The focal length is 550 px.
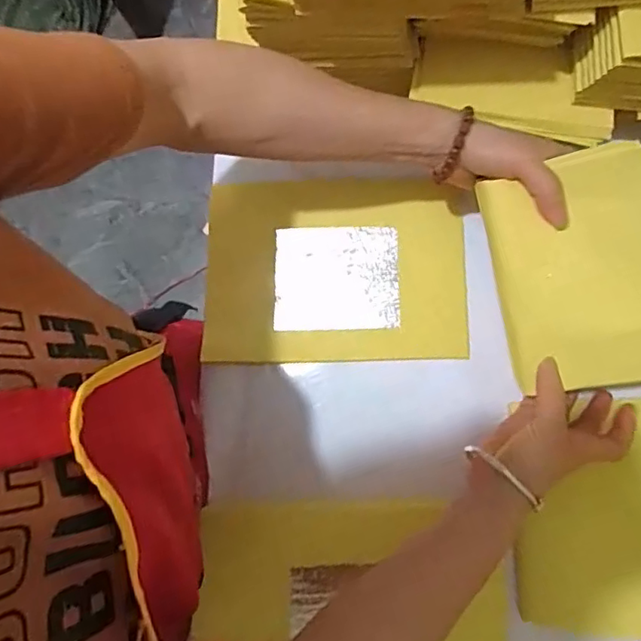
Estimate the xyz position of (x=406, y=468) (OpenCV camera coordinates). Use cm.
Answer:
(7.5, 12.0, 48.0)

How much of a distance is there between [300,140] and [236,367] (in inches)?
8.34

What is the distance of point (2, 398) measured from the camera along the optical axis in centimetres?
21.1

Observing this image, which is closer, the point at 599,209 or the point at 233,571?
the point at 599,209

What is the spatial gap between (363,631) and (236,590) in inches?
5.13

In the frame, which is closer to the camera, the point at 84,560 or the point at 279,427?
the point at 84,560

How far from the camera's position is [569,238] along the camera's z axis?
377 millimetres

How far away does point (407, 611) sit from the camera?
1.147 ft

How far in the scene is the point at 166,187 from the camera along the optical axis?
4.760ft

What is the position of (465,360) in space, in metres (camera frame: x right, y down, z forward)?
(0.131, 0.033, 0.486)

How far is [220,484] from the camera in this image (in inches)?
19.34

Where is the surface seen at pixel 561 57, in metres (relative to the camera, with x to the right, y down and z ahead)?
(0.206, -0.224, 0.423)

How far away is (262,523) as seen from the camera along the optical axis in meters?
0.467

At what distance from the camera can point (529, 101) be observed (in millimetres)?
421

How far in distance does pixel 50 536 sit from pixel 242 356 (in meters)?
0.265

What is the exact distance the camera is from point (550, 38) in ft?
1.292

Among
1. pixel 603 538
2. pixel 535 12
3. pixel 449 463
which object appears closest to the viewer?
pixel 535 12

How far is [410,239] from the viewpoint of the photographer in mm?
486

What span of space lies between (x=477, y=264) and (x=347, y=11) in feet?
0.806

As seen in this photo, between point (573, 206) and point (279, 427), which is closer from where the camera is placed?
point (573, 206)

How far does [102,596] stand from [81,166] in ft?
0.648

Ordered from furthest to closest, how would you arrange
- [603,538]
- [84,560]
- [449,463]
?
[449,463] > [603,538] > [84,560]

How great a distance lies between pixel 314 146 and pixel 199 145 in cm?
7.4
